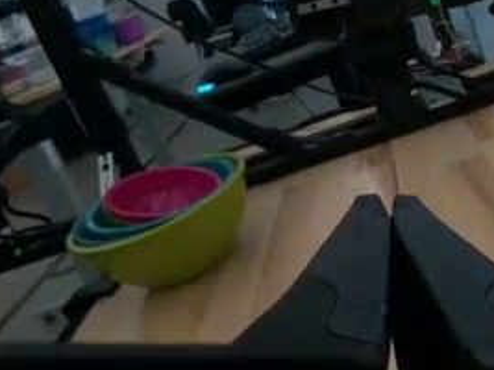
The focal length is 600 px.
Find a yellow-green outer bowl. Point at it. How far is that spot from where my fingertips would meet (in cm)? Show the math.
Where the fingertips would meet: pixel (384, 220), depth ≈ 10.9 cm
Yellow-green outer bowl: pixel (174, 246), depth ≈ 53.6 cm
Ahead = object depth - fingertip depth = 53.6 - 10.9 = 42.7 cm
Right of the fingertips ≈ -14.5 cm
Down from the fingertips ≈ 9.7 cm
Total distance = sqrt(ahead^2 + right^2 + down^2) = sqrt(42.7^2 + (-14.5)^2 + 9.7^2) = 46.1 cm
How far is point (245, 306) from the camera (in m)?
0.50
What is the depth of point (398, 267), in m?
0.08
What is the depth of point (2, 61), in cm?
238.7
